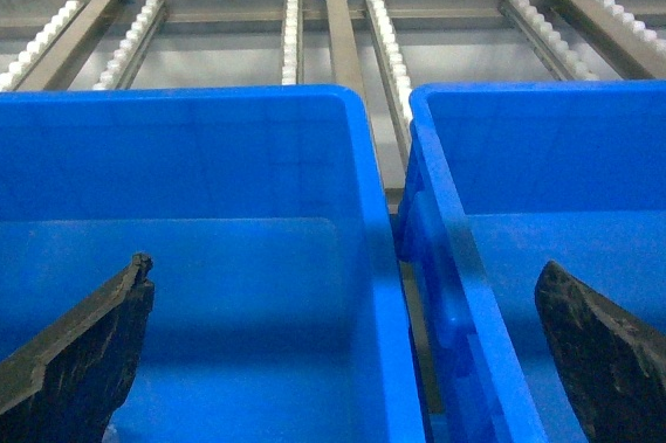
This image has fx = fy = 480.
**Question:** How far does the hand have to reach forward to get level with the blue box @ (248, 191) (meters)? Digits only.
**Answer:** 0.319

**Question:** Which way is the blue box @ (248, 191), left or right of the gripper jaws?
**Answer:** left

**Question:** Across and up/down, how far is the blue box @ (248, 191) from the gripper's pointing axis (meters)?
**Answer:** left 0.063, down 0.178

